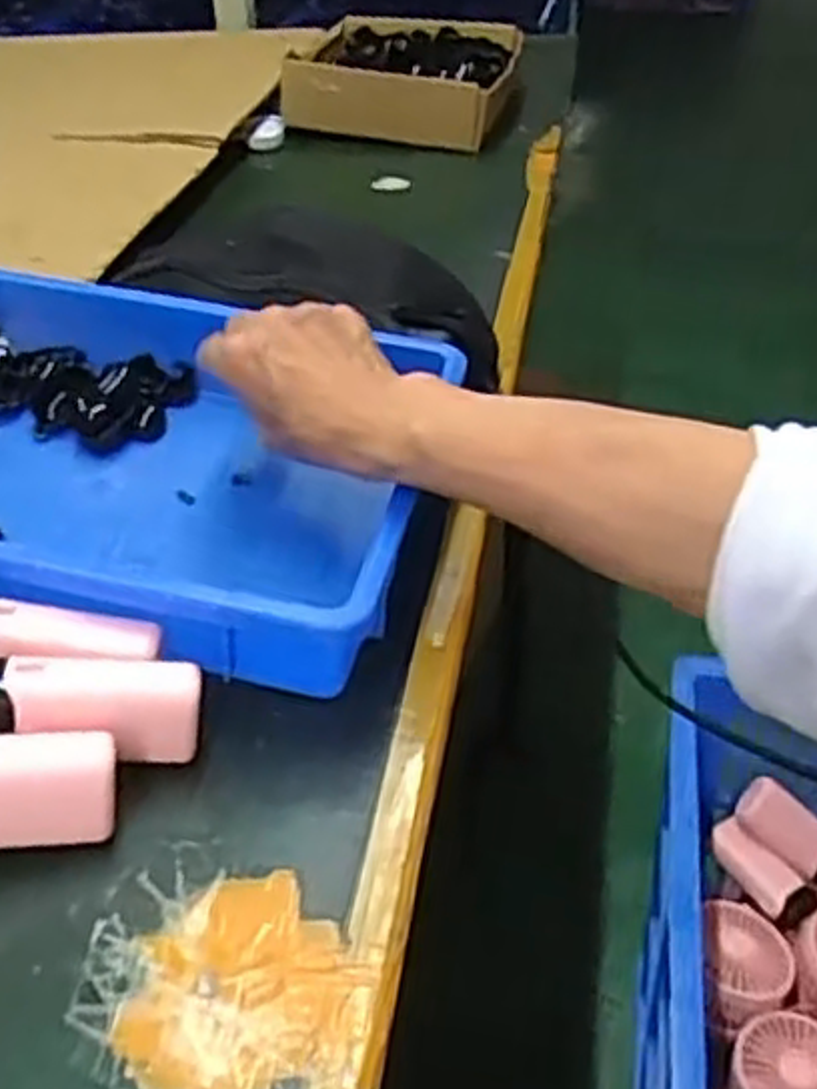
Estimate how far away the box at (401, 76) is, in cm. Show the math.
Opposite edges: (284, 63), (514, 93)
True size ≈ 23.1 cm
Size in the image = √((514 - 284)² + (93 - 63)²) = 232 px
Focal length ≈ 1160 px
Depth = focal length · true size / size in the image = 1160 · 23.1 / 232 = 115.5 cm
